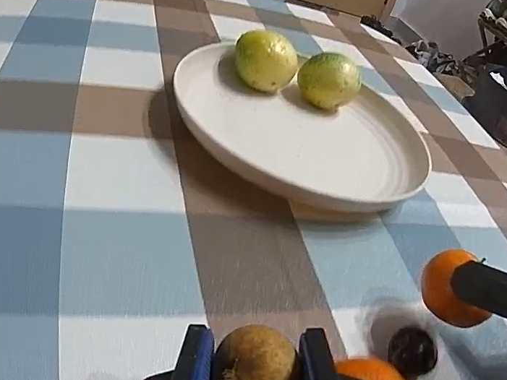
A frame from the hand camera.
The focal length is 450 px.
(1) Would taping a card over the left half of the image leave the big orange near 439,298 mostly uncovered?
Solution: yes
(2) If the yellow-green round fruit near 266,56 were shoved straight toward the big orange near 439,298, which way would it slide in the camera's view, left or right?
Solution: right
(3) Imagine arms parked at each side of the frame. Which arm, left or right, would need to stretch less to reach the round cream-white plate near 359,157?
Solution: right
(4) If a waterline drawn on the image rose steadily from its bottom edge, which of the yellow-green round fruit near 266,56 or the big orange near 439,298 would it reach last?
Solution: the yellow-green round fruit
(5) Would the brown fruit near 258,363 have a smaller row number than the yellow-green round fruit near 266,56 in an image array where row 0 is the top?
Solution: no
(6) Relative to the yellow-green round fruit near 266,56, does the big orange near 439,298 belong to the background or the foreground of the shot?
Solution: the foreground
